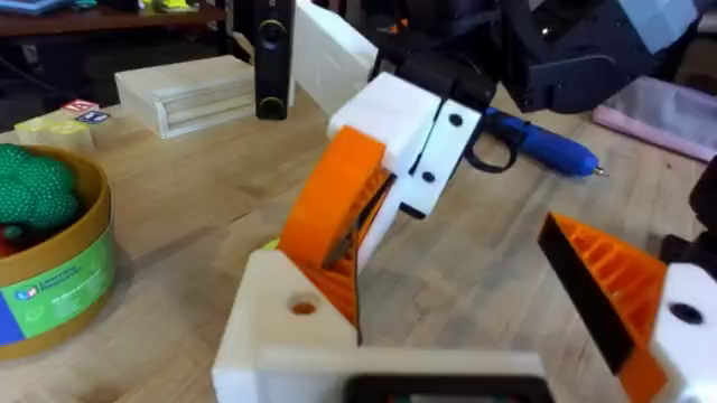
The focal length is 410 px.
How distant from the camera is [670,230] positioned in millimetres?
537

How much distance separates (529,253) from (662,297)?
1.180ft

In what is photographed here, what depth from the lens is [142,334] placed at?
1.042 feet

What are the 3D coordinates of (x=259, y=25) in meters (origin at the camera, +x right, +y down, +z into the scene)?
(-0.070, -0.132, 0.299)

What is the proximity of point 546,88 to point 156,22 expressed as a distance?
1502 mm

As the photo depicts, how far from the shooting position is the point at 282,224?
442 mm

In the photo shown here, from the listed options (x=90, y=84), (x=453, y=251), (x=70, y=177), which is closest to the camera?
(x=70, y=177)

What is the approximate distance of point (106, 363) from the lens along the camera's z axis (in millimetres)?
295

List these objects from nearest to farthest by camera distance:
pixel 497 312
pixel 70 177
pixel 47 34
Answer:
pixel 70 177
pixel 497 312
pixel 47 34

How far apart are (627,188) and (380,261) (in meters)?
0.440

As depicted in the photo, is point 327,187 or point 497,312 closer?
point 327,187

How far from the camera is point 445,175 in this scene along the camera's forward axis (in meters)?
0.232

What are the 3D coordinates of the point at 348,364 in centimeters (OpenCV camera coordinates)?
(-0.1, 3.4, 8.7)

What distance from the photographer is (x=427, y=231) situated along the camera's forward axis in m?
0.465

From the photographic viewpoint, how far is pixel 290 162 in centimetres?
54.5

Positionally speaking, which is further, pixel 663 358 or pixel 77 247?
pixel 77 247

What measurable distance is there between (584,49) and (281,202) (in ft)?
1.082

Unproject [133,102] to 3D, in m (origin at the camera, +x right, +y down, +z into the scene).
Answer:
(-0.304, -0.142, 0.561)

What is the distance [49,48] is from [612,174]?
5.112 feet

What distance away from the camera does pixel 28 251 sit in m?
0.251

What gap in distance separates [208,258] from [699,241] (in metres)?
0.483

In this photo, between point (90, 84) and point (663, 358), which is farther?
point (90, 84)

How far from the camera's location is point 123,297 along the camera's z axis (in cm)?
34.2
